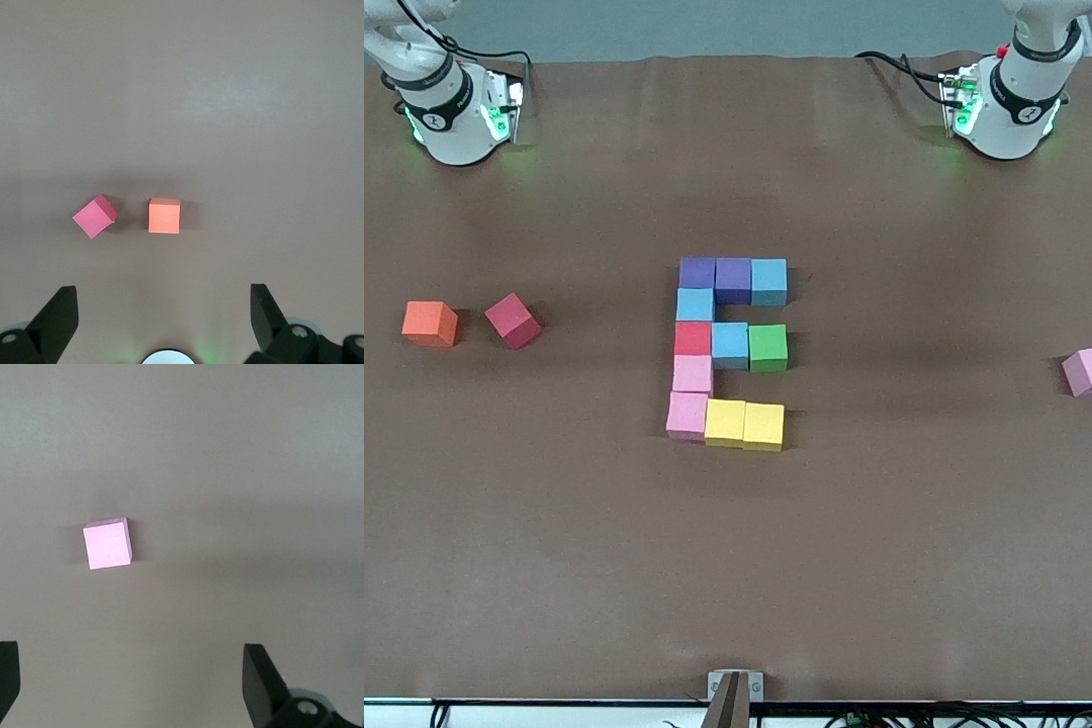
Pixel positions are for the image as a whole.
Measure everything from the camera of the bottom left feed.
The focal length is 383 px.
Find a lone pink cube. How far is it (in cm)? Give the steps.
Position in the image: (107, 544)
Edge pixels: (104, 521), (111, 567)
Size in pixels = √((111 − 104)² + (567 − 521)²) = 47 px
Physical size ≈ 6.8 cm
Depth = focal length × physical size / size in pixels = 383 × 6.8 / 47 = 55.4 cm
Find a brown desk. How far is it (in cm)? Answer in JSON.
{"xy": [152, 399], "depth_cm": 57.9}
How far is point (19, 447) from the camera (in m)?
0.587
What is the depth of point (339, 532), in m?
0.613
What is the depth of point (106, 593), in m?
0.623
